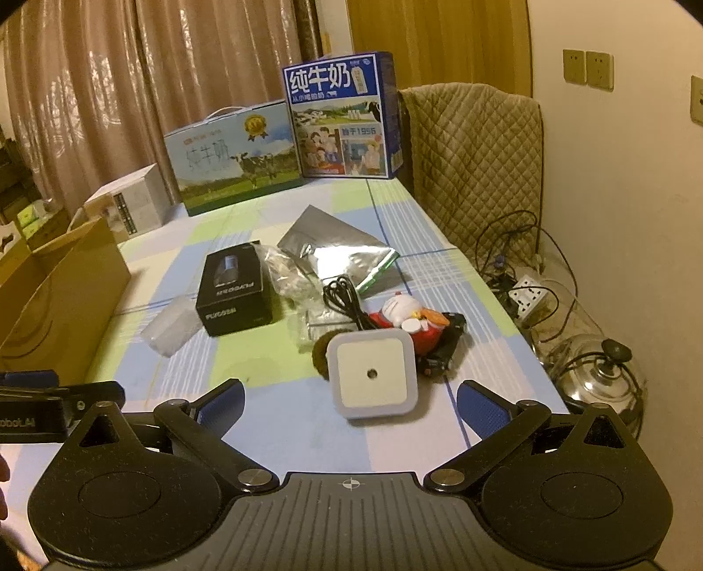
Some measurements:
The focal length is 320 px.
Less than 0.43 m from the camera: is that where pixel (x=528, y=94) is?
No.
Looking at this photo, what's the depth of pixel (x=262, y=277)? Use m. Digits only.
0.357
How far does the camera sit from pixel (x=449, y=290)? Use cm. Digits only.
36.2
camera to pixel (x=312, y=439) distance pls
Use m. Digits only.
0.243
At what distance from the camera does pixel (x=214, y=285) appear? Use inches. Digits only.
14.1
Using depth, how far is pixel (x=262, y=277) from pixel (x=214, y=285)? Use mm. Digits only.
60
